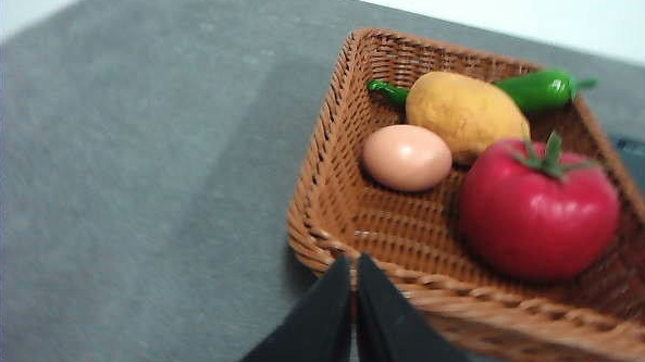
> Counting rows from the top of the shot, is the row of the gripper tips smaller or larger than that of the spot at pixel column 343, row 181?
Larger.
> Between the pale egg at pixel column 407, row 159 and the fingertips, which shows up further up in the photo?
The pale egg at pixel column 407, row 159.
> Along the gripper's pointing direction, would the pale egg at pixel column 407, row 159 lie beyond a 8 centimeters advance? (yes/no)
Yes.
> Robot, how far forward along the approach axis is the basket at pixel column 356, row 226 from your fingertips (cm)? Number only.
15.3
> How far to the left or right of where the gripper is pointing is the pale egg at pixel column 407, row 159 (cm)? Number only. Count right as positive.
3.2
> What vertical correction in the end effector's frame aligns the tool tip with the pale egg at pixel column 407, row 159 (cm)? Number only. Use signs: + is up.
-4.2
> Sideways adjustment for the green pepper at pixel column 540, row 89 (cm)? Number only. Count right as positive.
14.3
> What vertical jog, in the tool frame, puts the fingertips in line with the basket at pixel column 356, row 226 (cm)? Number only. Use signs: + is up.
-7.3
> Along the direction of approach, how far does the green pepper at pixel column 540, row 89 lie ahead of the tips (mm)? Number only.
271
